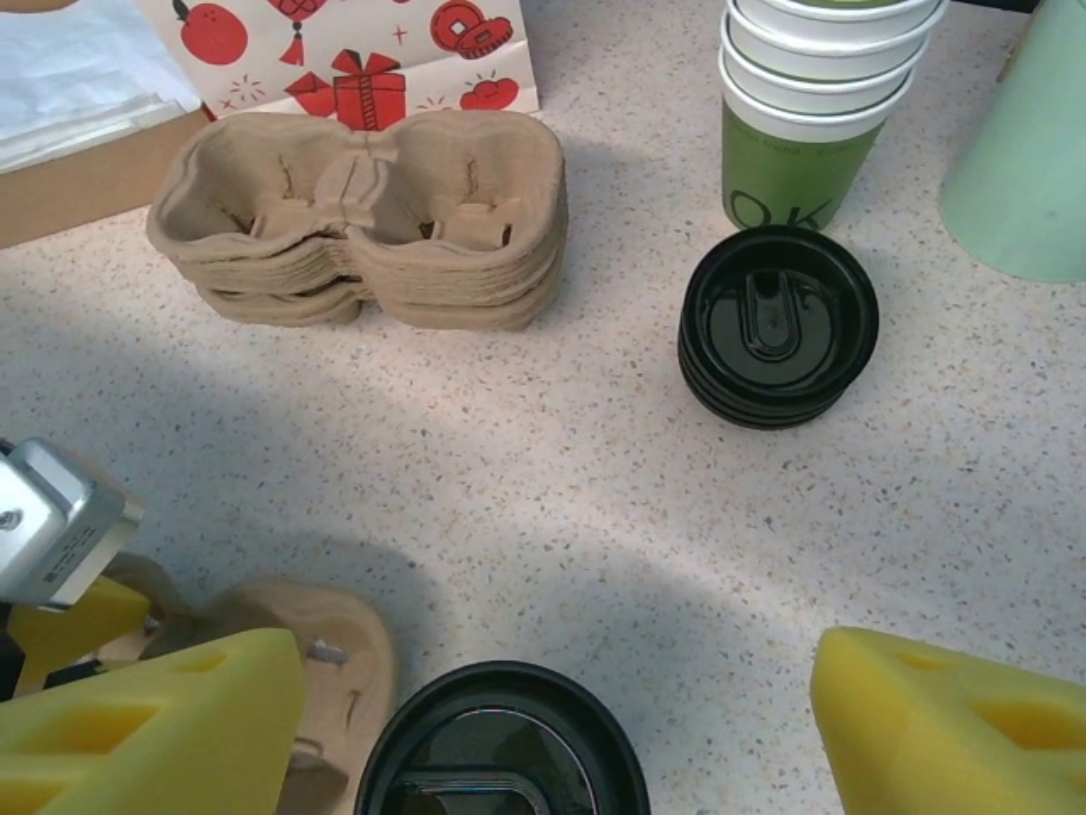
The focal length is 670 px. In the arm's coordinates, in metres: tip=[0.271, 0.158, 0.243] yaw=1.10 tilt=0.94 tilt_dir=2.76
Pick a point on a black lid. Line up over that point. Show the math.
Black lid: at (501, 747)
Going straight down, the gripper lands at: (602, 709)
Offset right in the picture ≈ -0.030 m
Offset up in the picture ≈ -0.010 m
Picture right, in the arm's axes = (cos(yaw), sin(yaw)) = (cos(1.10), sin(1.10)) = (0.454, 0.891)
Picture up, in the arm's axes = (-sin(yaw), cos(yaw)) = (-0.891, 0.454)
Move = offset right × picture right + offset up × picture up = -0.030 × (0.454, 0.891) + (-0.010) × (-0.891, 0.454) = (-0.005, -0.031) m
New position = tip + move = (0.271, 0.158) + (-0.005, -0.031) = (0.266, 0.127) m
Distance to move = √((-0.005)² + (-0.031)²) = 0.031 m
Lined up already (within 0.02 m)? 0.031 ≥ 0.02, so no
